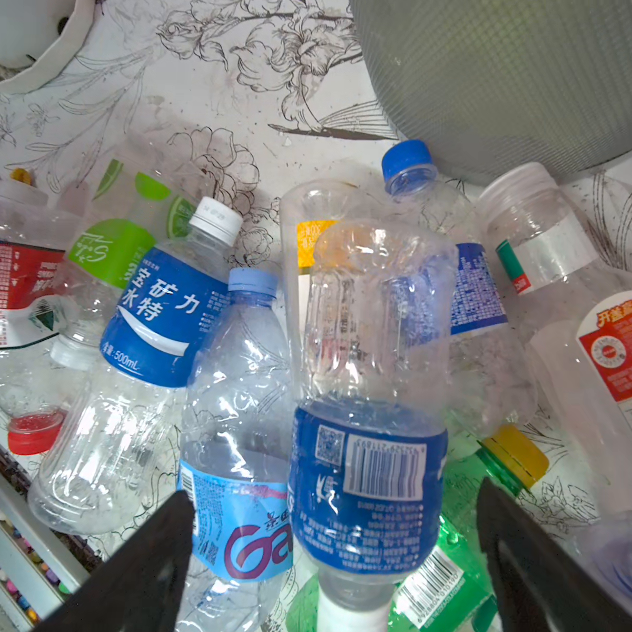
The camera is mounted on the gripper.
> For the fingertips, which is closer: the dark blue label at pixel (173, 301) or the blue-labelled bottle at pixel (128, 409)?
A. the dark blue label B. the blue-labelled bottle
A
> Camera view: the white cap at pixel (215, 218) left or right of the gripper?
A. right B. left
B
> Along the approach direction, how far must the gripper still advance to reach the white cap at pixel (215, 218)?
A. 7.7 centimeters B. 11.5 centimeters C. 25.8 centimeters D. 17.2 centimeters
D
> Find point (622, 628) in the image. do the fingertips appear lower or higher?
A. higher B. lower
A
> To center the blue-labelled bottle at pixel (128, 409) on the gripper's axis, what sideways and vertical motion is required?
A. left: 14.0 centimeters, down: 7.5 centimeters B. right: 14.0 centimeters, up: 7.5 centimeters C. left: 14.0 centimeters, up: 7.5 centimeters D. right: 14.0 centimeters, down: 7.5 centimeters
A
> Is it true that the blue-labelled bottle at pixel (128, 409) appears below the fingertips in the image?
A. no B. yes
A
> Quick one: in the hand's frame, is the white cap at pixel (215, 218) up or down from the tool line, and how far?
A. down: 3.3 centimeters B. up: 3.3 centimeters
B
